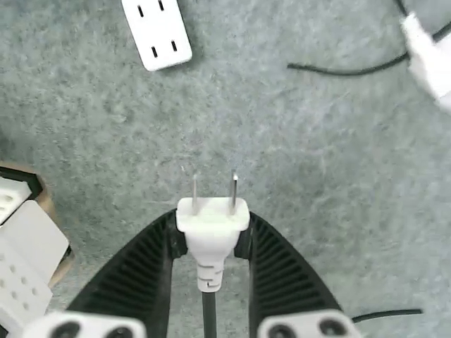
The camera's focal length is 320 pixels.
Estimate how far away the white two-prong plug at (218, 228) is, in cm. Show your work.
Physical size ~ 2.5 cm
Opposite edges: (186, 240), (249, 218)
Size in pixels = sqrt((249 - 186)**2 + (240 - 218)**2) = 67 px
Depth = focal length * physical size / size in pixels = 320 * 2.5 / 67 = 11.9 cm
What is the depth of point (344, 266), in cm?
32.0
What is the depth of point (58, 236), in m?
0.240
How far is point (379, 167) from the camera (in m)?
0.280
